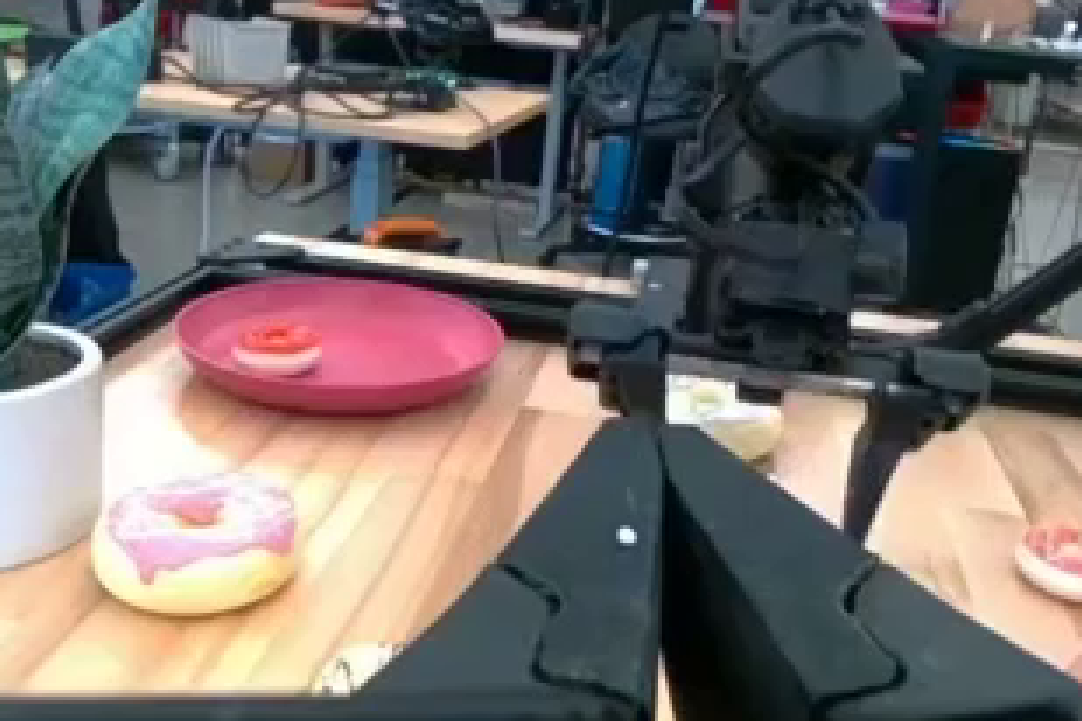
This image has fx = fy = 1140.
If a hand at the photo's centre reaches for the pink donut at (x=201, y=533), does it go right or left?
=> left
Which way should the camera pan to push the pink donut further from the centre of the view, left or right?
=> right
